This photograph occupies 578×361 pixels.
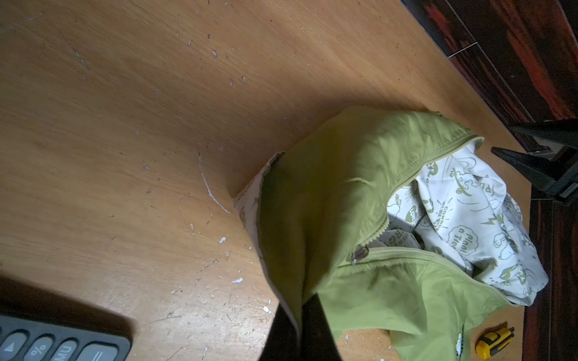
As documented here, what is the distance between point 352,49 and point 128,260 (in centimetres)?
38.1

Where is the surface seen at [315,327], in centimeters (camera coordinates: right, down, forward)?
(0.6, 4.6, 7.0)

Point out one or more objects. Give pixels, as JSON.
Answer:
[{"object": "small metal slider", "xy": [359, 253]}]

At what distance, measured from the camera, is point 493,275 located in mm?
313

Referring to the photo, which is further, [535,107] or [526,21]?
[535,107]

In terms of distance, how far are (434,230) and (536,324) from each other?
56.9 centimetres

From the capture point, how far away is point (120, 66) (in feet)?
0.611

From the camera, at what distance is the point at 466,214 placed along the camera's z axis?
32.7 cm

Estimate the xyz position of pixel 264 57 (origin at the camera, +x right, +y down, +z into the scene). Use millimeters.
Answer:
(-42, -148, 252)

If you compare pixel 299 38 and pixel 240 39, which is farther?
pixel 299 38

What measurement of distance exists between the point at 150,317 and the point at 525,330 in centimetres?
89.2

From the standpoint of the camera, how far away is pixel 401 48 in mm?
379

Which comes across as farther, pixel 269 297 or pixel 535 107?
pixel 535 107

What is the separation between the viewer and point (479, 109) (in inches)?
19.90

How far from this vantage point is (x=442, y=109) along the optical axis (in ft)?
1.407

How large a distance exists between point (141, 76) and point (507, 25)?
62.0cm

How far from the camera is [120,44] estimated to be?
0.614ft

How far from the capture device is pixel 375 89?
0.339 m
